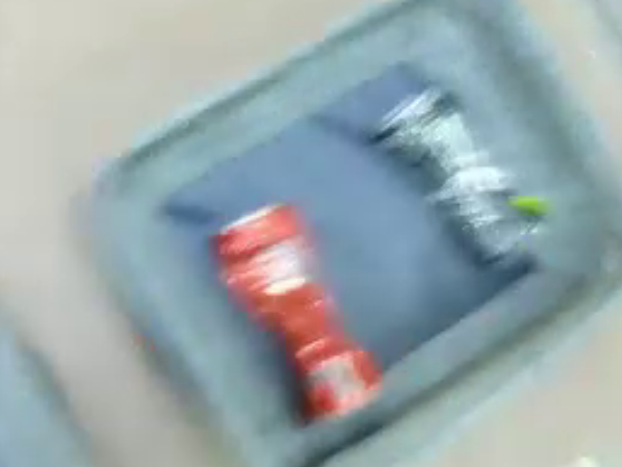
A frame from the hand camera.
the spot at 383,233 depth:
55 cm.
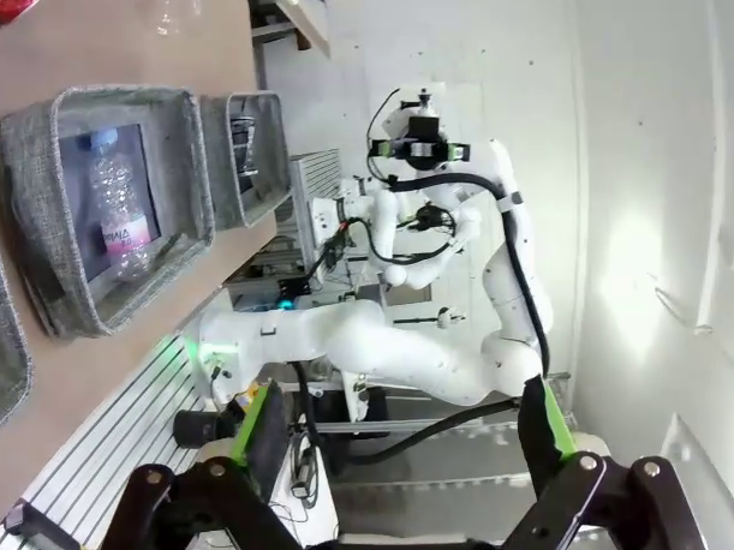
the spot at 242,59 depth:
85 cm.
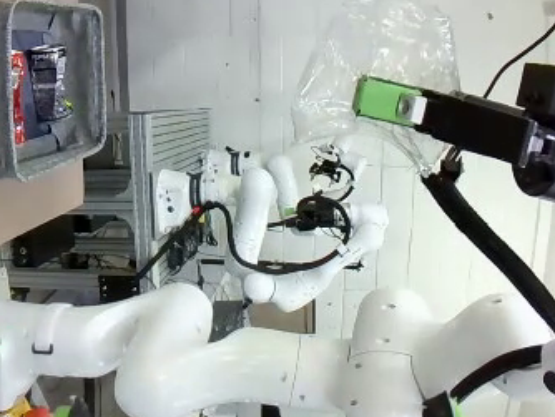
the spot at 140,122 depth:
188 cm.
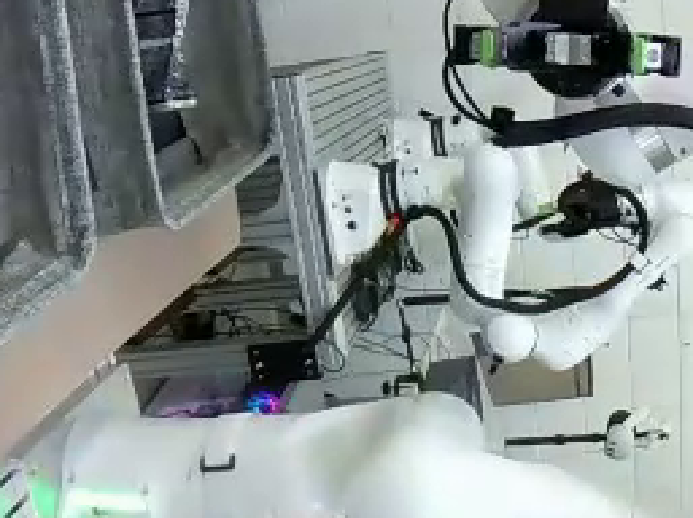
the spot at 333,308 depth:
202 cm.
